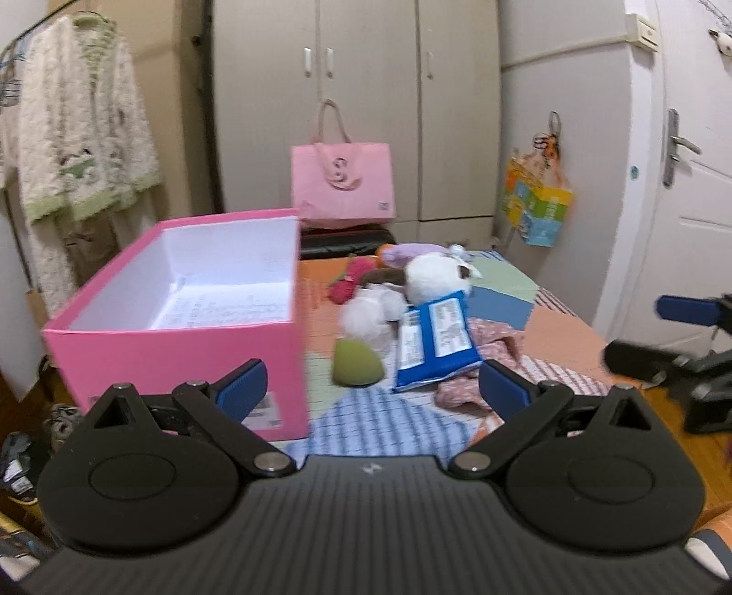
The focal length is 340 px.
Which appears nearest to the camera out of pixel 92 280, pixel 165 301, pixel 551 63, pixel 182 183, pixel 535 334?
pixel 92 280

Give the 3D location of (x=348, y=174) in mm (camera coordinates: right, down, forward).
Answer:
(-65, -335, 1021)

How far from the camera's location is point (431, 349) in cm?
30.3

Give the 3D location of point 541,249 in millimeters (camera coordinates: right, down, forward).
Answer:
(583, -114, 1052)

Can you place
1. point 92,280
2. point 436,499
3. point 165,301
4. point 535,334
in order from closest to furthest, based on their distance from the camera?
point 436,499
point 92,280
point 535,334
point 165,301

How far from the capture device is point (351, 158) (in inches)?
40.23

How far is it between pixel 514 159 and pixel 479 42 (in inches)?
19.56

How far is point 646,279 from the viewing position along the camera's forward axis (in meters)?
0.766

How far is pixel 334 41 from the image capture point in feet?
3.000

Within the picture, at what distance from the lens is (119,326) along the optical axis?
0.305m

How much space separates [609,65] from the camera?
58.2 cm

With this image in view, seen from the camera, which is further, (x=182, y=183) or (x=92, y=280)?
(x=182, y=183)

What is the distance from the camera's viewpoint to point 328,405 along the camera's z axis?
27.7 centimetres

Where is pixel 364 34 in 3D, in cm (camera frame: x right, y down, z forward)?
(-1.8, -82.7, 92.1)

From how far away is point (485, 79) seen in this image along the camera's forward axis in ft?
3.513

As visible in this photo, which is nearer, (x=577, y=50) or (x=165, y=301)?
(x=165, y=301)

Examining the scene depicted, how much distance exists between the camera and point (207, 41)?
906mm

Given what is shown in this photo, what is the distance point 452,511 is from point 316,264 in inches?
20.13

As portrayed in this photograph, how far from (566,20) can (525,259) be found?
34.23 inches

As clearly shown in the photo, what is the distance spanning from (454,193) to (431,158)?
16.9 centimetres

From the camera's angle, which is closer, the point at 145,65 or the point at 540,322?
the point at 540,322

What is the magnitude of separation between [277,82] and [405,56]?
1.443 ft

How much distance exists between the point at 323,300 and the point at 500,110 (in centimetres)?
119.1
